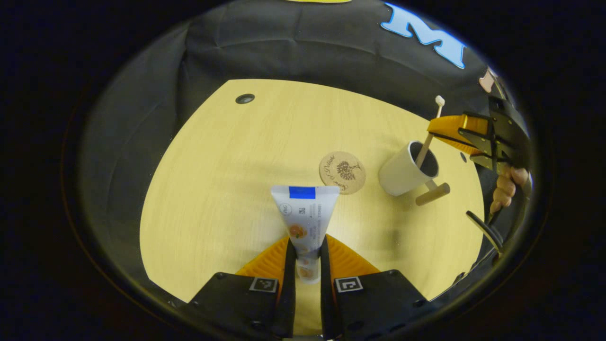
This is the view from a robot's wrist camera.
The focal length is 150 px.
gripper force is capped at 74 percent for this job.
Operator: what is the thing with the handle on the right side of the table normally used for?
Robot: it's normally used for holding drinks.
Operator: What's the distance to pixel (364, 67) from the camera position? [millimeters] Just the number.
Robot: 356
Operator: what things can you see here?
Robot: a tube, a mug, a toothbrush, a round coaster, a table and grippers
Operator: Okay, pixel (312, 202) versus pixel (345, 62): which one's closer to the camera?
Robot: pixel (312, 202)
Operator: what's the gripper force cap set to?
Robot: the gripper force is capped at 74 percent.
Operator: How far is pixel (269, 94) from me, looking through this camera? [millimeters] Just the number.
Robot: 328
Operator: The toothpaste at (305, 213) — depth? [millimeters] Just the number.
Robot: 87
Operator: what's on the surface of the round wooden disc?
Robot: it has a dark printed or engraved design with lettering around it.
